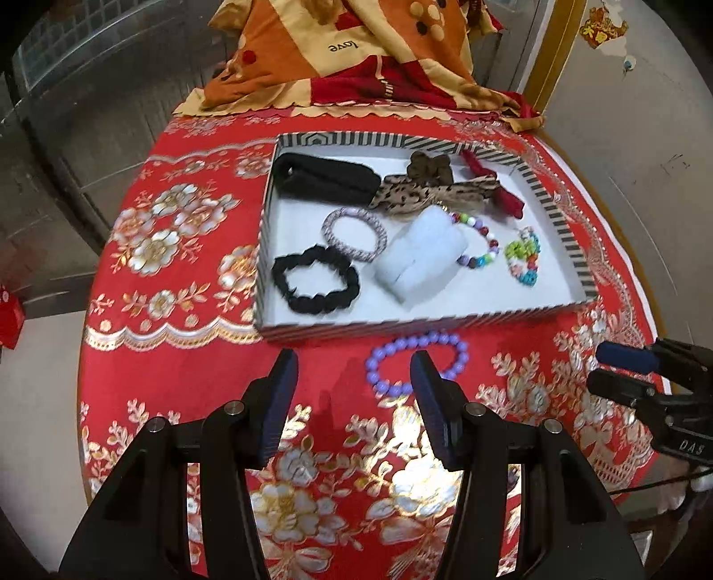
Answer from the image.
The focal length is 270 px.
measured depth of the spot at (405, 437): 17.6 cm
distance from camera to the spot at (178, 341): 19.2 cm
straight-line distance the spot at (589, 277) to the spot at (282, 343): 32.0 cm
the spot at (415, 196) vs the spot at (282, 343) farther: the spot at (415, 196)
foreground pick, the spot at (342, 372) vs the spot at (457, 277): the spot at (342, 372)
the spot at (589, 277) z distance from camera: 21.9 cm
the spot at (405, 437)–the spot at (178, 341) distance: 19.4 cm
